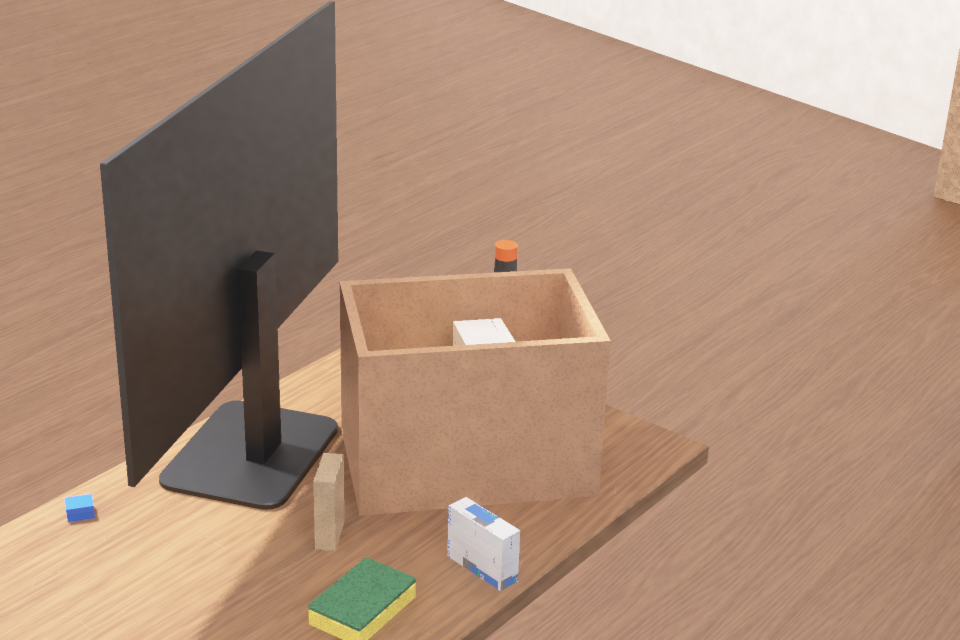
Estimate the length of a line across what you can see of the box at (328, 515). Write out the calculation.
Actual size ≈ 11.3 cm
Endpoints: (328, 453), (329, 550)
Size in pixels = sqrt((329 - 328)^2 + (550 - 453)^2) = 97 px
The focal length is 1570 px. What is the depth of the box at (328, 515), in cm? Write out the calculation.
Depth = focal length * actual size / size in pixels = 1570 * 11.3 / 97 = 182.9 cm
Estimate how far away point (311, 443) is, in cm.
203.5
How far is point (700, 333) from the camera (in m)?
3.907
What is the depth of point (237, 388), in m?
3.599
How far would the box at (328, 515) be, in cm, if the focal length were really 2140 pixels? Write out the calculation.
Depth = focal length * actual size / size in pixels = 2140 * 11.3 / 97 = 249.3 cm
